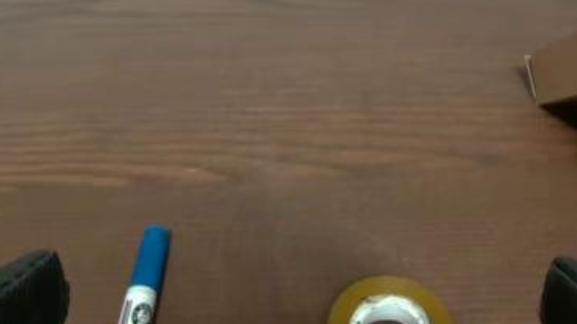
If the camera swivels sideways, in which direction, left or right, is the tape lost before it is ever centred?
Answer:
left
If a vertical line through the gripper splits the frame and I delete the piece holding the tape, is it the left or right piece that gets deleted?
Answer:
right
